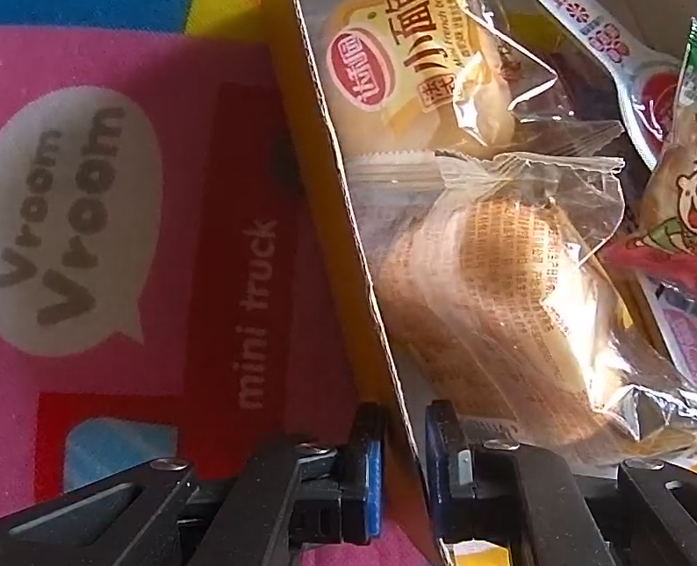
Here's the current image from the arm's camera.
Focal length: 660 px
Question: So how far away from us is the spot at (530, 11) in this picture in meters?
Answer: The spot at (530, 11) sits about 0.194 m away.

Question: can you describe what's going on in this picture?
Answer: a black gripper is holding or straddling the edge of an open cardboard box full of packaged snacks. the box sits on a colorful mat with cartoon-style printing, including a pink area and a speech bubble. some of the snacks look like bread rolls in clear plastic wrappers.

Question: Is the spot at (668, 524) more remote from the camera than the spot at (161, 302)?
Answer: No.

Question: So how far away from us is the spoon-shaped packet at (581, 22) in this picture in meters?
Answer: Roughly 0.184 m.

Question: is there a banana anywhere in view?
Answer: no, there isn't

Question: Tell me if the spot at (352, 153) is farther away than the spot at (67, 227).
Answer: No.

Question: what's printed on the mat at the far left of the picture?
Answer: it's a pale speech bubble that says "vroom vroom".

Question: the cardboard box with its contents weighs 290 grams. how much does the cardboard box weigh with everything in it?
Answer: it weighs 290 grams with its contents.

